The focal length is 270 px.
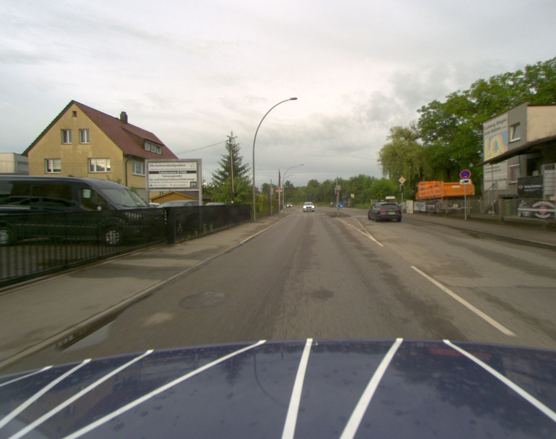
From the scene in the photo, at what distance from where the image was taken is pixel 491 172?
68.2ft

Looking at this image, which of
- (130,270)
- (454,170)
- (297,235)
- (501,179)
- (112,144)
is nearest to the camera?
(130,270)

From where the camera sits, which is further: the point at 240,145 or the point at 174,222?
the point at 240,145

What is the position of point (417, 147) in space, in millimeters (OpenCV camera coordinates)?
(17818, -9140, 31461)

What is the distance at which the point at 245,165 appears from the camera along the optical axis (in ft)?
101

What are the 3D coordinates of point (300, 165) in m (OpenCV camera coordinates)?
(4.53, -10.18, 49.28)

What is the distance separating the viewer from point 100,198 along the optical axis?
9832mm

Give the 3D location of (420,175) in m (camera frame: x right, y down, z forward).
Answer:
(17.49, -5.27, 30.23)

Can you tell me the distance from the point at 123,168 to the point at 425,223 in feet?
88.2

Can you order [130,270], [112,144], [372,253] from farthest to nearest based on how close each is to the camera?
1. [112,144]
2. [372,253]
3. [130,270]

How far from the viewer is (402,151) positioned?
102ft

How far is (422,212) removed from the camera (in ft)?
90.4

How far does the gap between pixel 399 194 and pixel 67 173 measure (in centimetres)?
5347

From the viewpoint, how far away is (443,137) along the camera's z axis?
35604mm

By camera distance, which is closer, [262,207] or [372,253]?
[372,253]

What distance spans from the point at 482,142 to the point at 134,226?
109 feet

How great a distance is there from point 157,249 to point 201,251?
4.73 ft

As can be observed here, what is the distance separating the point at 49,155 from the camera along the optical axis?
2777cm

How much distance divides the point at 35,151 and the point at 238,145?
61.0ft

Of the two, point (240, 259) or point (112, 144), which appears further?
point (112, 144)

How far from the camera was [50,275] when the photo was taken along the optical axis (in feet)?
20.0

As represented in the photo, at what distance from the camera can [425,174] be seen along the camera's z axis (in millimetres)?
31250

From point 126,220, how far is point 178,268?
2239mm
